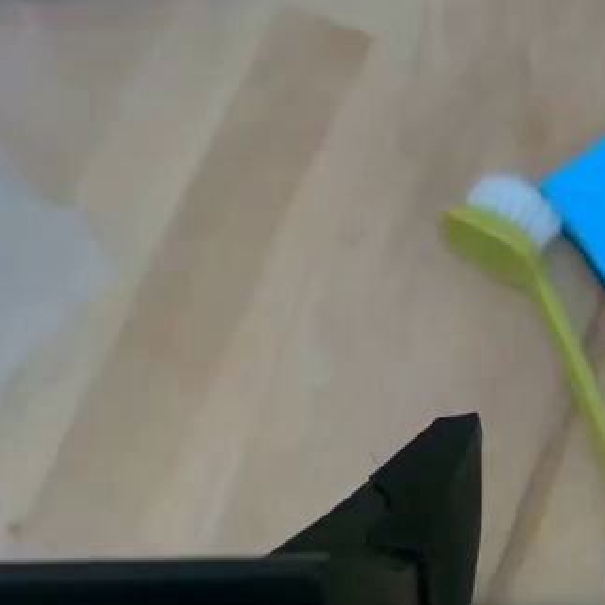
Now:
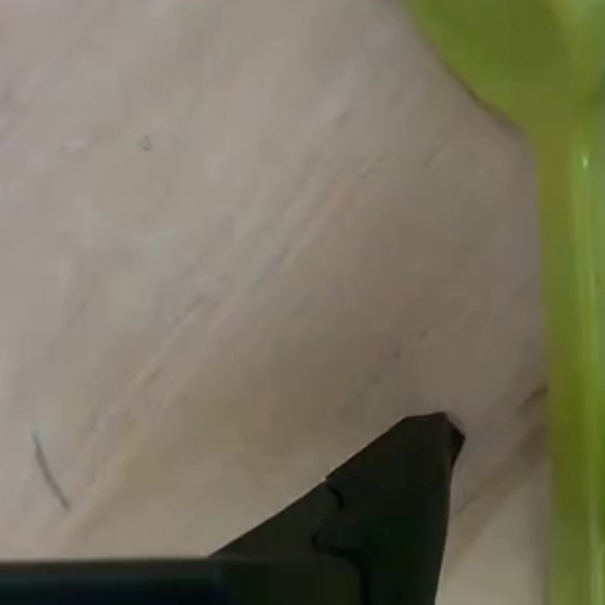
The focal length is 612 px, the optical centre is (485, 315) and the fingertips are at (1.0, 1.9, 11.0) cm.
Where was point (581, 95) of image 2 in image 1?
[534, 267]
